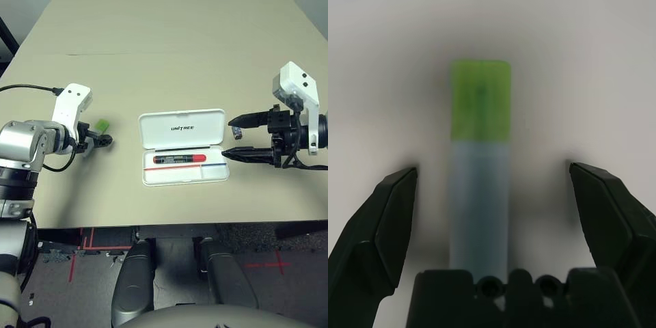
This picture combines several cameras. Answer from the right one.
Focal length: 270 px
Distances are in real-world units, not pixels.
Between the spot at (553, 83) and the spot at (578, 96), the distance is 13 mm.
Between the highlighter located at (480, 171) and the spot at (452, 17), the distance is 74 mm.
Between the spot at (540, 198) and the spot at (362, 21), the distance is 119 mm.
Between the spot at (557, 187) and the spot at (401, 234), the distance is 72 mm.
